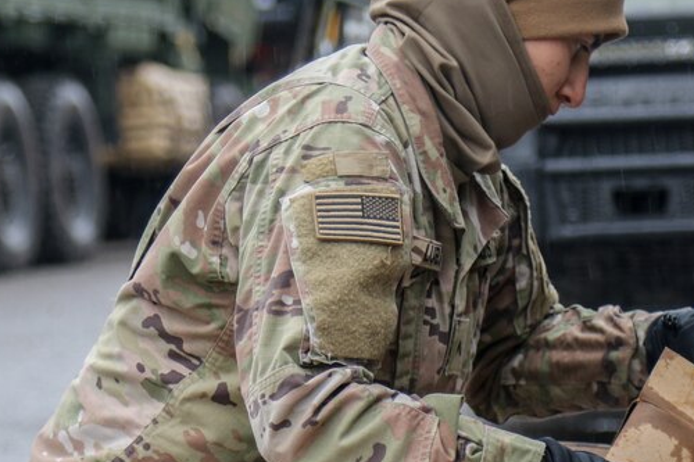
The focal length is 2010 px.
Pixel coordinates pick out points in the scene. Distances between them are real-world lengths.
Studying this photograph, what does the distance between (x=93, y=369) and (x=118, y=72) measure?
1354cm

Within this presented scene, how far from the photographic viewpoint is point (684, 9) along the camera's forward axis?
527cm

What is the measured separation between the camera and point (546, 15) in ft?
8.86

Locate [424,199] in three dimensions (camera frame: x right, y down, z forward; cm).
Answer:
(10, -4, 264)

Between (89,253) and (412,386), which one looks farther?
(89,253)

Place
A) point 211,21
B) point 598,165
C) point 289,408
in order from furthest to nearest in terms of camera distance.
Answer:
1. point 211,21
2. point 598,165
3. point 289,408

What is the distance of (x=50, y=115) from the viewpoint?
13.9m

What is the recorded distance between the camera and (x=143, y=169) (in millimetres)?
16900

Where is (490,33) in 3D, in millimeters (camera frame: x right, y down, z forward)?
(191, -262, 2674)

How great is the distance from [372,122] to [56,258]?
11.9m

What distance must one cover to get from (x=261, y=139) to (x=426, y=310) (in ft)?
1.06

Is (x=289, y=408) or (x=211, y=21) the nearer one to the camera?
(x=289, y=408)

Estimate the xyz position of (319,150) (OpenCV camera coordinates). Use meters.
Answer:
(-0.03, -0.10, 2.53)

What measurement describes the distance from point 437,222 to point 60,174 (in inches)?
451

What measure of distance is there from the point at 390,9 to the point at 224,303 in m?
0.46

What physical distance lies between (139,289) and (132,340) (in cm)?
7

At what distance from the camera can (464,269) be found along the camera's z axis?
2.74 m

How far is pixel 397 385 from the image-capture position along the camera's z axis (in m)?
2.71

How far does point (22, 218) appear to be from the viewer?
44.1 ft

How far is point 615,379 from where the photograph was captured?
3.09 metres

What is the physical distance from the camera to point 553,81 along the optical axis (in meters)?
2.75

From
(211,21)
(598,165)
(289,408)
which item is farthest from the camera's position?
(211,21)

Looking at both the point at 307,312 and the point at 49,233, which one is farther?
the point at 49,233
